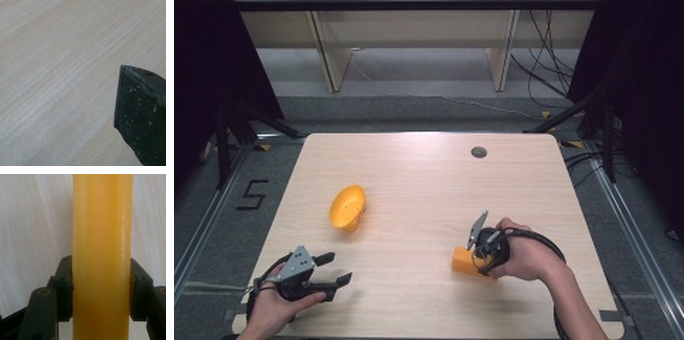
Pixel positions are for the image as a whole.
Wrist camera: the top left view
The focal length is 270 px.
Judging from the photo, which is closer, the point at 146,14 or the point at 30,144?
the point at 30,144

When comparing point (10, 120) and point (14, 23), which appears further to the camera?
point (14, 23)

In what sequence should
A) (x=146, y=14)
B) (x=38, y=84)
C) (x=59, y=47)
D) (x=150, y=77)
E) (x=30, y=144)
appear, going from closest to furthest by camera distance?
(x=150, y=77)
(x=30, y=144)
(x=38, y=84)
(x=59, y=47)
(x=146, y=14)

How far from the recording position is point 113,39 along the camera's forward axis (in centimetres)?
19.9

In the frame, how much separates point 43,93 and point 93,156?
0.042 metres

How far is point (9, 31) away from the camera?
0.179 metres

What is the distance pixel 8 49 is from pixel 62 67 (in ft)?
0.119

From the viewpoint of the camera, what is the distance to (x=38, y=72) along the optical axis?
0.164 meters

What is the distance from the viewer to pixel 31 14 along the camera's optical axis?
19.6cm

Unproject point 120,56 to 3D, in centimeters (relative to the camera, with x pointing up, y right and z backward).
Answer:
(1.8, 2.3, -19.0)

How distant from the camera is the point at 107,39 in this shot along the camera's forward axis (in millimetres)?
197

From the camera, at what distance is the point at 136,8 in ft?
0.749

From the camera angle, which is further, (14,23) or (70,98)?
(14,23)

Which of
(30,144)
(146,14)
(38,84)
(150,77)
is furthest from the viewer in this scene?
(146,14)

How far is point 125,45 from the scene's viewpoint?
19.8 centimetres

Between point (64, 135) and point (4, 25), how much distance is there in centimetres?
8.8

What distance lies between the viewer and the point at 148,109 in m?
0.088

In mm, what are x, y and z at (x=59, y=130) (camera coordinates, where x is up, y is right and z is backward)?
(-24, -12, -145)

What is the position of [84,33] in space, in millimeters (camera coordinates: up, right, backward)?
(35, 1, -196)

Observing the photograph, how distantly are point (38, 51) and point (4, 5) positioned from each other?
0.169 feet

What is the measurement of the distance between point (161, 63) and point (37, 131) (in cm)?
9.8

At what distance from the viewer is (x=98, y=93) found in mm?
166

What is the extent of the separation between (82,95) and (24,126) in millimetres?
40
